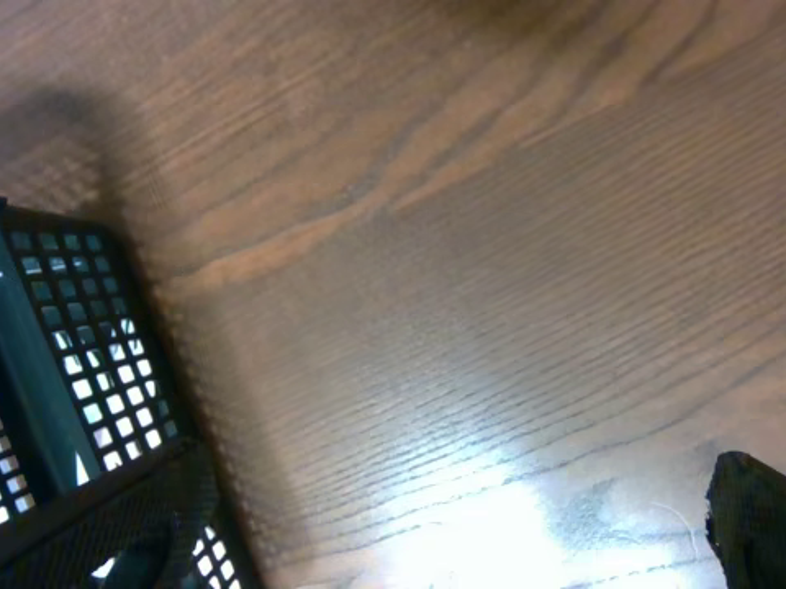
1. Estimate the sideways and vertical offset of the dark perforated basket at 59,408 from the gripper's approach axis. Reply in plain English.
The sideways and vertical offset from the gripper's axis to the dark perforated basket at 59,408 is 17.4 cm left and 7.0 cm down.
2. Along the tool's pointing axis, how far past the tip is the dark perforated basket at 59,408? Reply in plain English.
Moving straight along its axis, the tool tip reaches the level of the dark perforated basket at 59,408 after 11.4 cm.
